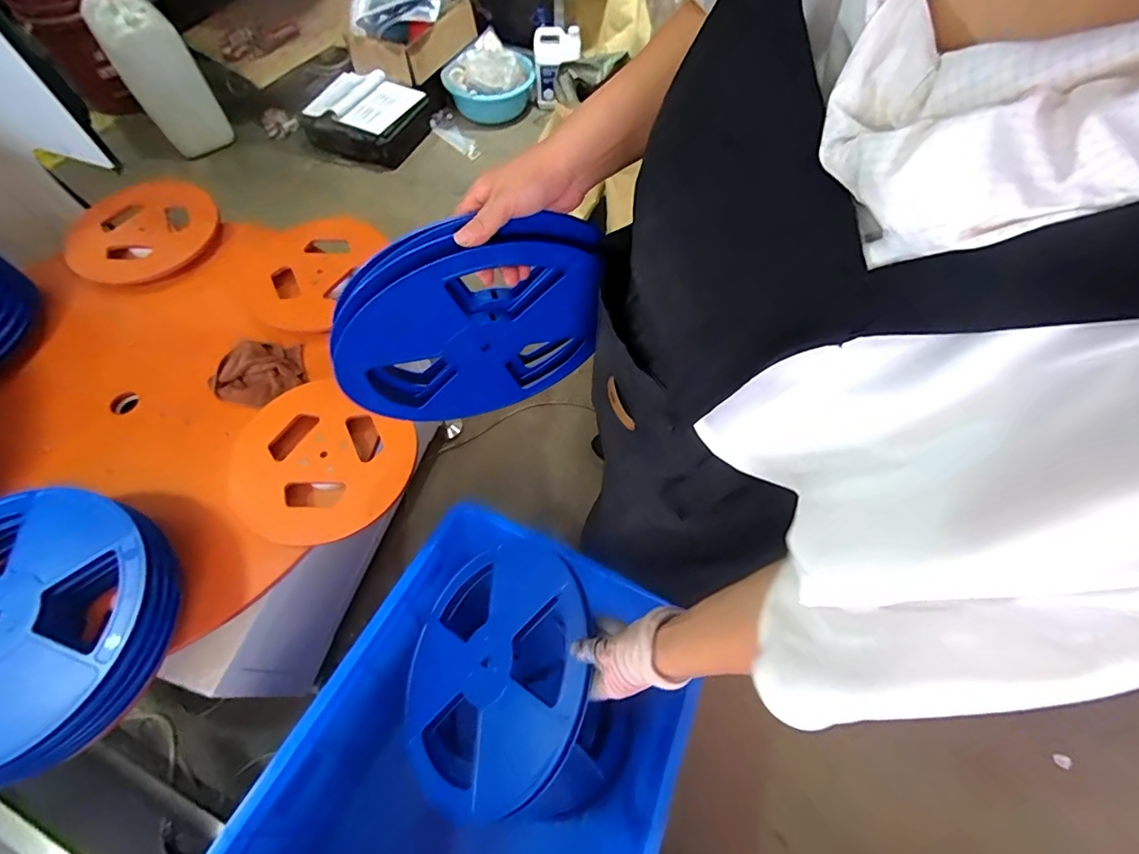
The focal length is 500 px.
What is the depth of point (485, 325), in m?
0.542
